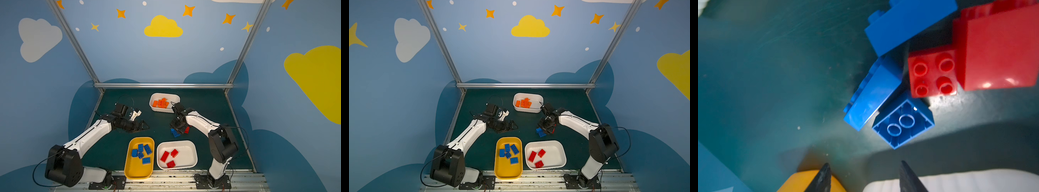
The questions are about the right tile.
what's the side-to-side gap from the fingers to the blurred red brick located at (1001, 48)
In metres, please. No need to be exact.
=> 0.07 metres to the right
